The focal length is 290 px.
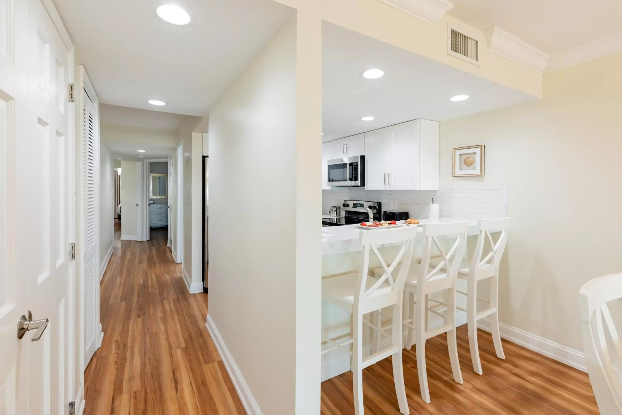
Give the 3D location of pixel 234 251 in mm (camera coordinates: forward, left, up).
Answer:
(2135, 555, -317)

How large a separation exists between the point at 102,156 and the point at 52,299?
4252mm

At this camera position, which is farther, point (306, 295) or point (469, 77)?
point (469, 77)

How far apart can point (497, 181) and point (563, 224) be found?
0.63m

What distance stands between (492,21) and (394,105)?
3.00 feet

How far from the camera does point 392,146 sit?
348 centimetres

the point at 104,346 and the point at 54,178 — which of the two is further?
the point at 104,346

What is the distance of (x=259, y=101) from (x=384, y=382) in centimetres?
207

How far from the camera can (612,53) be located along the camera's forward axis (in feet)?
6.84

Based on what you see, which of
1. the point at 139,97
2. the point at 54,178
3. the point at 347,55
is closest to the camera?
the point at 54,178

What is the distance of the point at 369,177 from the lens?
381 cm

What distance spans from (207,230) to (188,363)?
5.98 ft

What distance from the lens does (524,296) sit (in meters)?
2.63

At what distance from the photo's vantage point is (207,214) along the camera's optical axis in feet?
12.8

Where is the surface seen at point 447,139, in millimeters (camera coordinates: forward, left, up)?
(3217, -1496, 745)

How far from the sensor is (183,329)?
2896 mm

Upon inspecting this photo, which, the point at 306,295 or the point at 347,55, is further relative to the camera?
the point at 347,55

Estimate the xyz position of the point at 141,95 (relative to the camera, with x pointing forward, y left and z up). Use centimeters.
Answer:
(245, 142, 93)

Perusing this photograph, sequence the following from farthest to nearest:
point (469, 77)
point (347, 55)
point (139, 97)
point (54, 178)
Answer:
1. point (139, 97)
2. point (469, 77)
3. point (347, 55)
4. point (54, 178)

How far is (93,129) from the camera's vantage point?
2.36m

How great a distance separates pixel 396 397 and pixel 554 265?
5.57ft

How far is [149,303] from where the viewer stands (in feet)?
11.5

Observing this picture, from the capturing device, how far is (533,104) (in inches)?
98.8
